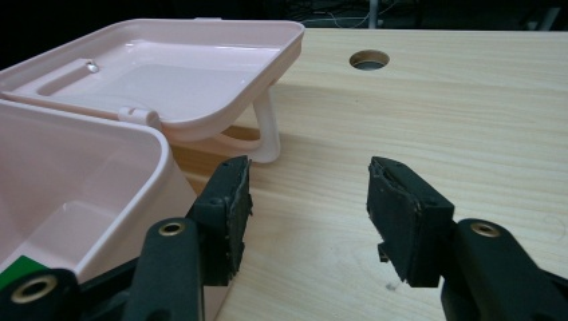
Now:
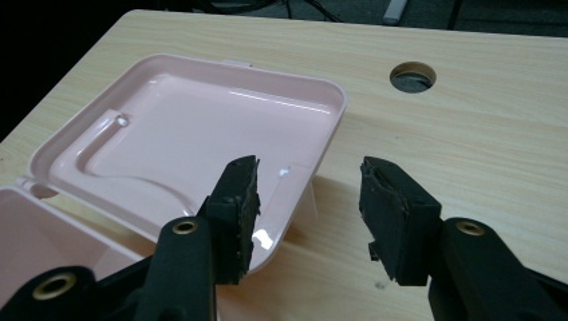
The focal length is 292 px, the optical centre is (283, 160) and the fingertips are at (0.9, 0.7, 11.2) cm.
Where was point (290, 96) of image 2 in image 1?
[254, 43]
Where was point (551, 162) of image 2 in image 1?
[491, 110]
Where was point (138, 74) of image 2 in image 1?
[115, 34]
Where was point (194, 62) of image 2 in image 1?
[170, 23]
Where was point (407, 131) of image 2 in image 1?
[366, 96]
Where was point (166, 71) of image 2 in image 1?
[143, 37]
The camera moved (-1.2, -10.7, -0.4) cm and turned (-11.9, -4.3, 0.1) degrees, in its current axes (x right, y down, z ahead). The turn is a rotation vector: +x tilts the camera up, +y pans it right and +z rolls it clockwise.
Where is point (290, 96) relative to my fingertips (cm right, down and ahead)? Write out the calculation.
Match in image 1: (254, 43)
Lens distortion: small
Without the rotation = (254, 43) rotated by (11.9, 4.3, -0.1) degrees = (274, -34)
Shift in y = -34 - 96 = -130 px
Pixels from centre = -34 - 160 = -194 px
Depth = (focal length * move down - pixels from centre * move ahead) / shift = (292 * (-10.7) - (-194) * (-0.4)) / (-130) = (-3124.4 - 77.6) / (-130) = -3202 / (-130) = 24.6 cm
Right of the camera = (x - centre x) * depth / focal length = (290 - 283) * 24.6 / 292 = 0.6 cm
Down from the camera = (y - centre y) * depth / focal length = (96 - 160) * 24.6 / 292 = -5.4 cm
From the fingertips = (right, down, depth) - fingertips = (0.6, -5.4, 24.6) - (0.9, 0.7, 11.2) = (-0.3, -6.1, 13.4) cm
Between the fingers? no
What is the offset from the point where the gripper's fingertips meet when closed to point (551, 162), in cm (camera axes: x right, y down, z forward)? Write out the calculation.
Match in image 1: (491, 110)
Lens distortion: small
Without the rotation = (491, 110) rotated by (11.9, 4.3, -0.1) degrees = (541, 38)
Shift in y = 38 - 162 = -124 px
Pixels from centre = 38 - 160 = -122 px
Depth = (focal length * move down - pixels from centre * move ahead) / shift = (292 * (-10.7) - (-122) * (-0.4)) / (-124) = (-3124.4 - 48.8) / (-124) = -3173.2 / (-124) = 25.6 cm
Right of the camera: about 23.7 cm
Down from the camera: about 0.2 cm
From the fingertips = (right, down, depth) - fingertips = (23.7, 0.2, 25.6) - (0.9, 0.7, 11.2) = (22.8, -0.5, 14.4) cm
Between the fingers? no
